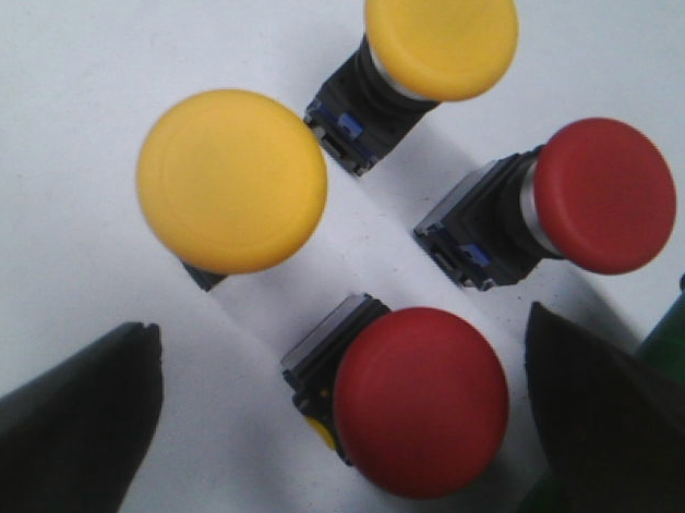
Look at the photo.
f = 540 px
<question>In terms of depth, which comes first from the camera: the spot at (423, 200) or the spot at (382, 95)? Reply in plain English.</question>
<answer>The closer one is the spot at (382, 95).</answer>
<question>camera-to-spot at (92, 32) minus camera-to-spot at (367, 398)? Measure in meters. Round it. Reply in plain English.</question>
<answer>Roughly 0.07 m farther from the camera.</answer>
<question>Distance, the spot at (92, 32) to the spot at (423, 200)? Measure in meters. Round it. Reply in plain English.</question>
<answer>The distance is about 0.13 m.</answer>
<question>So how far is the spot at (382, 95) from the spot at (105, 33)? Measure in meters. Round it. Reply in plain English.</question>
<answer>~0.10 m</answer>
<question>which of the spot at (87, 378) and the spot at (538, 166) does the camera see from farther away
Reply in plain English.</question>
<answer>Farther: the spot at (538, 166)</answer>
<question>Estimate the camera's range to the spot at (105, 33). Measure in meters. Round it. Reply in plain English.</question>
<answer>The spot at (105, 33) sits about 0.18 m away.</answer>
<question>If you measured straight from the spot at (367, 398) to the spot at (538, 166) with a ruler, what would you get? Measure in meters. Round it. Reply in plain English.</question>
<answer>Best guess: 0.07 m.</answer>
